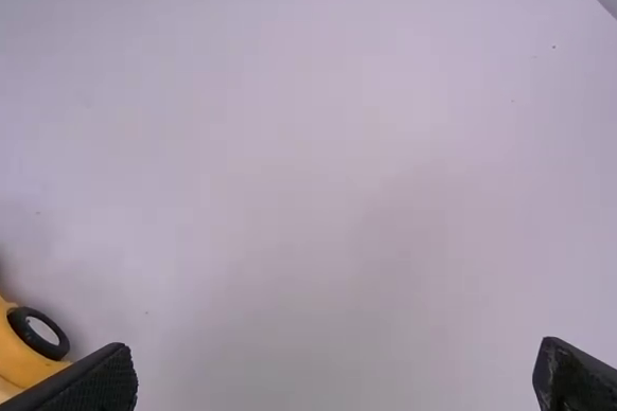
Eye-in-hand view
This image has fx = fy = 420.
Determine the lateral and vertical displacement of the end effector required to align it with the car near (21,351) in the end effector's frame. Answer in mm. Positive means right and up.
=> (-114, -39)
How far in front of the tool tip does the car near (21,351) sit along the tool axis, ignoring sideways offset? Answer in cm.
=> 4.3
